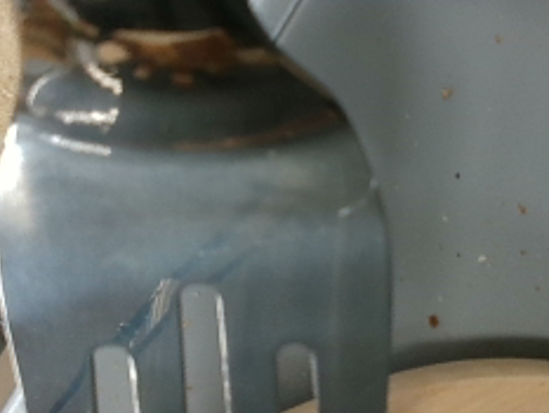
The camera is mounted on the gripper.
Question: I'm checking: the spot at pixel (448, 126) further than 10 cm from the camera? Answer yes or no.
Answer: yes

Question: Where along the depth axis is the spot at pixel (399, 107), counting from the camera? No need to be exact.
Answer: 15 cm.

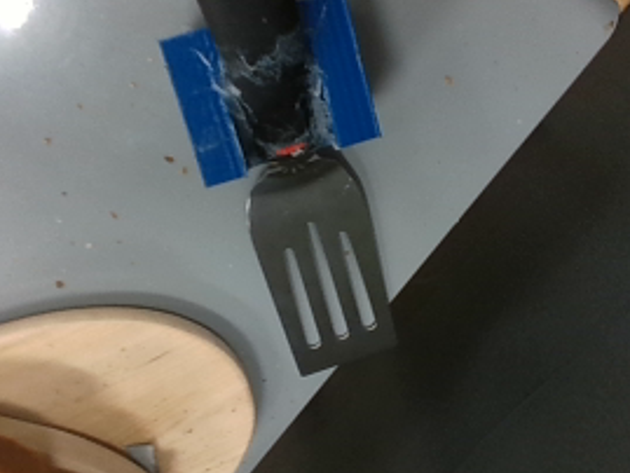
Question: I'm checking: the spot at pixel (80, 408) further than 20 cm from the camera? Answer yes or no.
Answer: yes

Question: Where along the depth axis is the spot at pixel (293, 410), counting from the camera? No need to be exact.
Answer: 30 cm.

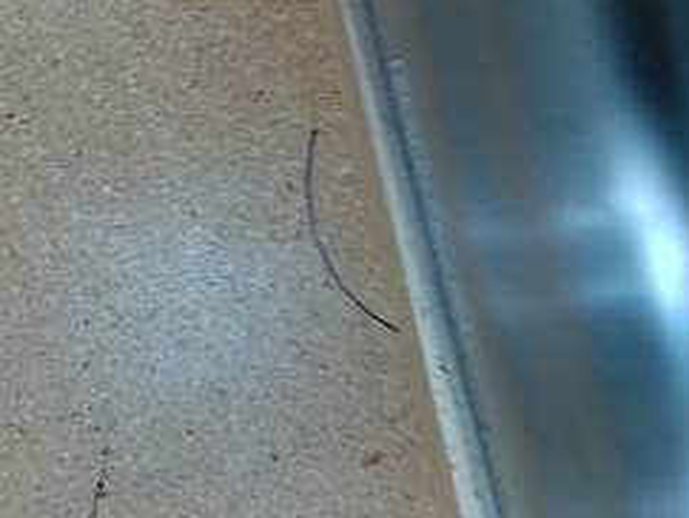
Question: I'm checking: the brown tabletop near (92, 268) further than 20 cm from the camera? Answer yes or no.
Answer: yes

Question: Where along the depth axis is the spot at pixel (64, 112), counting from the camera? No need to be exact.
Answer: 28 cm.

